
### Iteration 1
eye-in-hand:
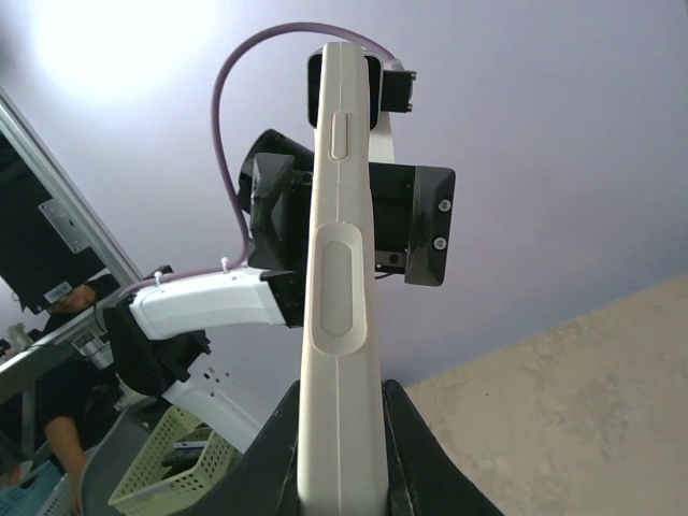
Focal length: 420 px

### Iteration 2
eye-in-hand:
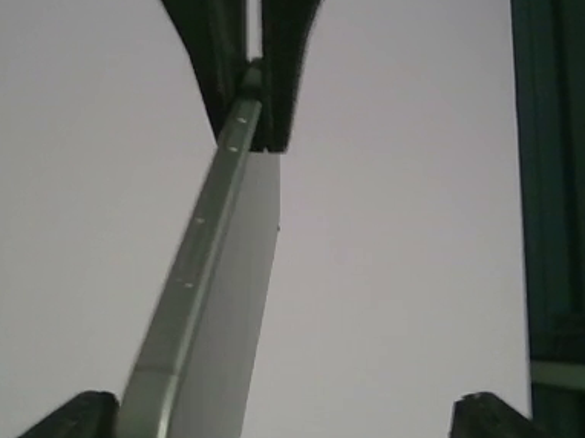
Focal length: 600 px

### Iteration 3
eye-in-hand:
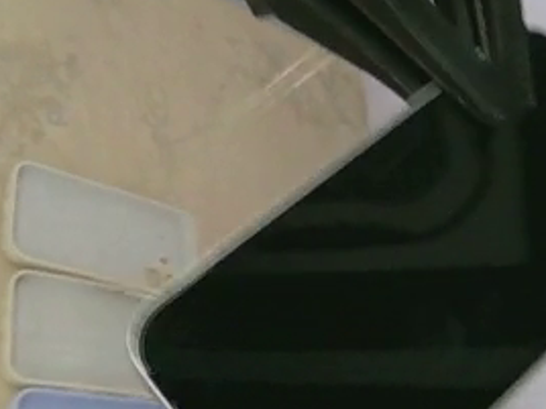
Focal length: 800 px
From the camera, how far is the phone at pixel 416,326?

Close to 7 inches.

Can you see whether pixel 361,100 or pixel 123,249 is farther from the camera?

Pixel 361,100 is further away.

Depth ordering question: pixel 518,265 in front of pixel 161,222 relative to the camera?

yes

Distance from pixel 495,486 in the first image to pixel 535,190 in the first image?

They're about 18 inches apart.

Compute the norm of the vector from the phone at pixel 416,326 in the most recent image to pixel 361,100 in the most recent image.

Roughly 29 inches in a straight line.

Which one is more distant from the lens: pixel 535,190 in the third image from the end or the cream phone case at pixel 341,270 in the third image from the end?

My answer is pixel 535,190 in the third image from the end.

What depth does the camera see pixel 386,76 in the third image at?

It's roughly 9 inches from the lens.

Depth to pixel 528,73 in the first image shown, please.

Roughly 25 inches.

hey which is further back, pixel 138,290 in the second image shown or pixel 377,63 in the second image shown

Pixel 377,63 in the second image shown is farther.

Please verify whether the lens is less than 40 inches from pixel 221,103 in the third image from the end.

yes

